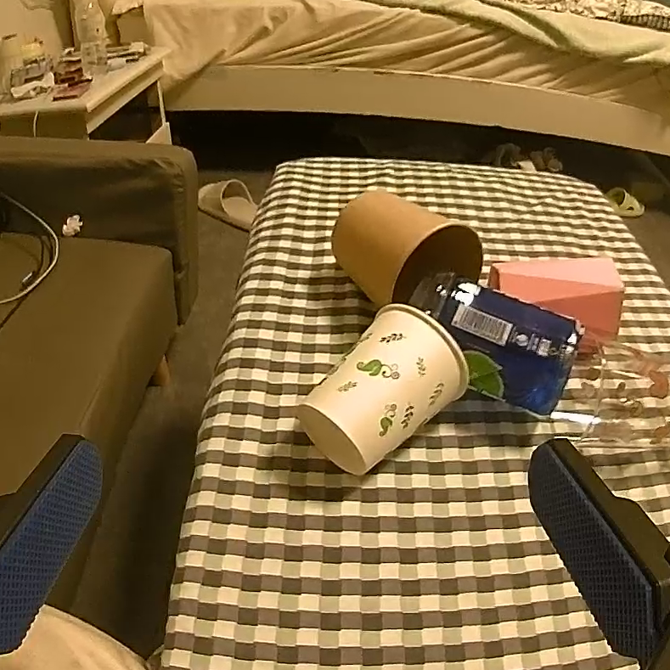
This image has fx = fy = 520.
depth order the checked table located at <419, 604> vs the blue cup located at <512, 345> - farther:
the blue cup
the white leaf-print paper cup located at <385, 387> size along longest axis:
9.6 centimetres
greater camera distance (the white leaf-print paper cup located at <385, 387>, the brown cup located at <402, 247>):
the brown cup
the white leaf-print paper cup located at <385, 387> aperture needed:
5.7 centimetres
